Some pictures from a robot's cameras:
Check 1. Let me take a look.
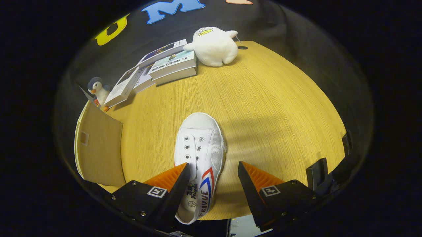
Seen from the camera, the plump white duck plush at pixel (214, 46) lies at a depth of 10 inches.
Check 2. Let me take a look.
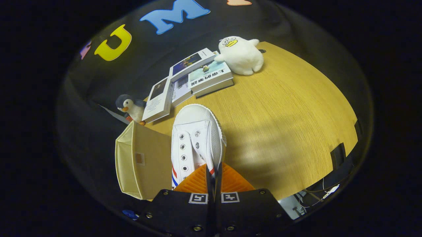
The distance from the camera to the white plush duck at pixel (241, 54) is 11 inches.
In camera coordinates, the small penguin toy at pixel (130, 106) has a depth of 17 inches.
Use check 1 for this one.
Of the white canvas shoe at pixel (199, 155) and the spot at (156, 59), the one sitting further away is the spot at (156, 59).
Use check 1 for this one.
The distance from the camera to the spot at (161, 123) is 10 inches.
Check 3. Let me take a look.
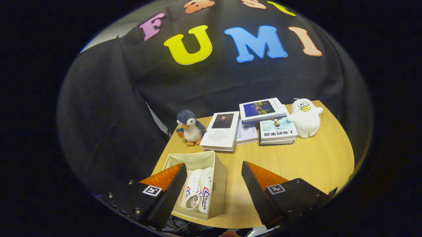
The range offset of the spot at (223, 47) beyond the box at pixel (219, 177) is 9 inches.
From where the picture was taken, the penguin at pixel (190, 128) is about 22 inches away.
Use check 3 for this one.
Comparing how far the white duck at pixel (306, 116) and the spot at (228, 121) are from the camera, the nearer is the white duck at pixel (306, 116).
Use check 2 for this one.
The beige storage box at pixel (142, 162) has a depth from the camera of 9 inches.
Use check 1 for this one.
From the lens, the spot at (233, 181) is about 7 inches away.
